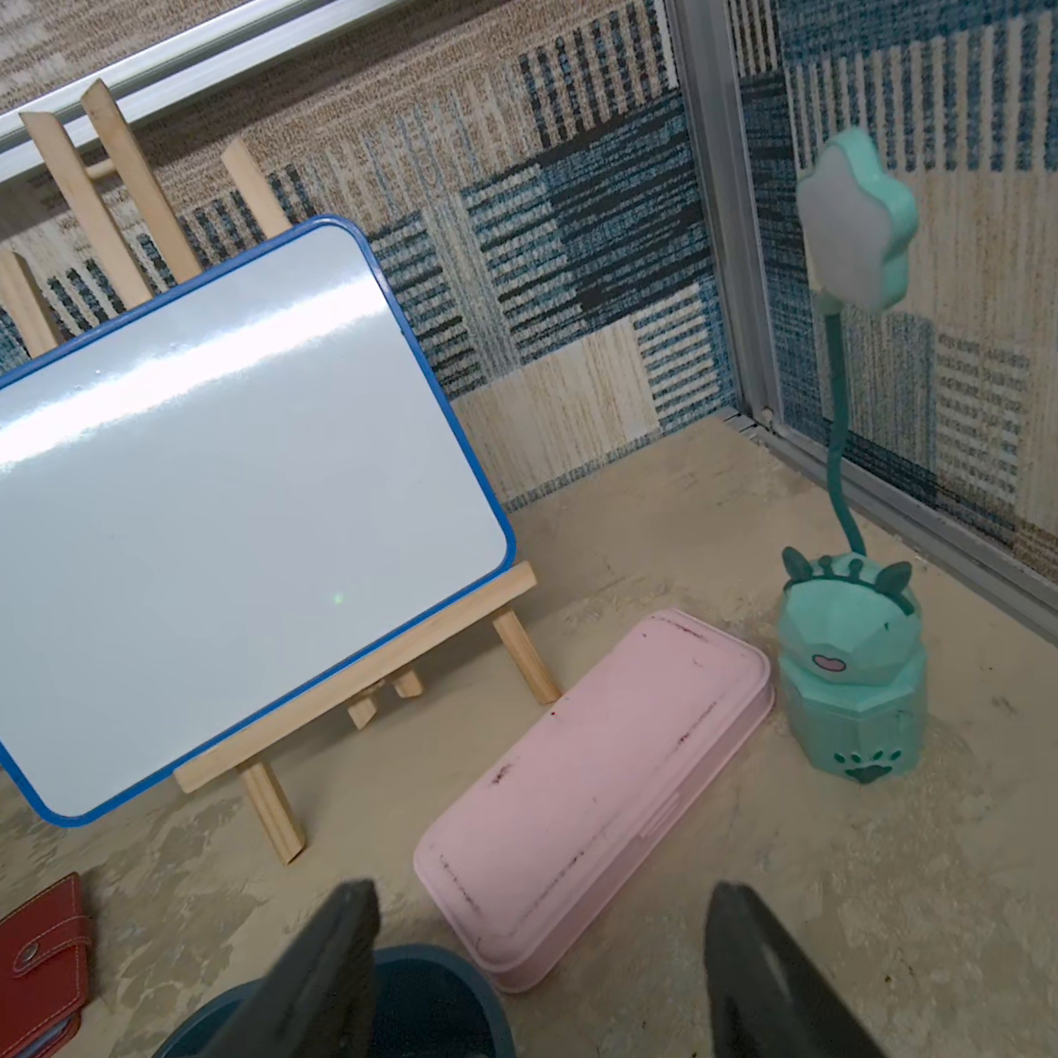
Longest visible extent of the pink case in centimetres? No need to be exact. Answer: Approximately 20cm
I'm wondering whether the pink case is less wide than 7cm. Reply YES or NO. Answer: NO
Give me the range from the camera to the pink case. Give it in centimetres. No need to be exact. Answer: Approximately 31cm
